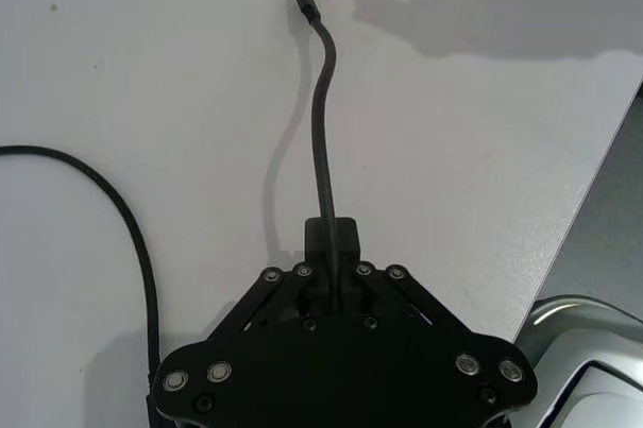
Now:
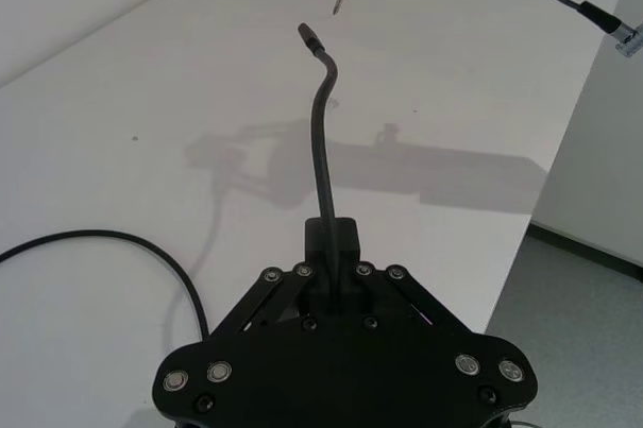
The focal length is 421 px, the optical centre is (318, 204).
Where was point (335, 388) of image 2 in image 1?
on the gripper
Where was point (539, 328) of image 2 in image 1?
[610, 195]
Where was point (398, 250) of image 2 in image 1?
[417, 136]
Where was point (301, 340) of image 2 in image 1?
on the gripper
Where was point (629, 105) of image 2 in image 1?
out of view
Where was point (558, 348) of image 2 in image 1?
[631, 216]
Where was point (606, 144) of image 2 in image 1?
out of view
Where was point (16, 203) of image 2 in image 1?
out of view
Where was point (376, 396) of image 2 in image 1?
on the gripper
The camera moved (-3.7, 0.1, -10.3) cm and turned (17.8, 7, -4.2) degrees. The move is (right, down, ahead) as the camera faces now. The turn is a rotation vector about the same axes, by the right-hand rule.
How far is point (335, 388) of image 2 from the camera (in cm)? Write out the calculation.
In image 1: it moves with the camera, so can't triangulate
Estimated depth ≈ 9.5 cm
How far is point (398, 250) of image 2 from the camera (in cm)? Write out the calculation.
In image 1: (417, 136)
Lens distortion: small
With the camera's turn undone = (417, 136) rotated by (-17.8, -7, 4.2) degrees = (364, 273)
Shift in x = 364 - 398 = -34 px
Pixels from centre = 364 - 318 = 46 px
Depth = (focal length · move right - pixels from centre · move ahead) / shift = (421 · (-3.7) - 46 · (-10.3)) / (-34) = (-1557.7 - (-473.8)) / (-34) = -1083.9 / (-34) = 31.9 cm
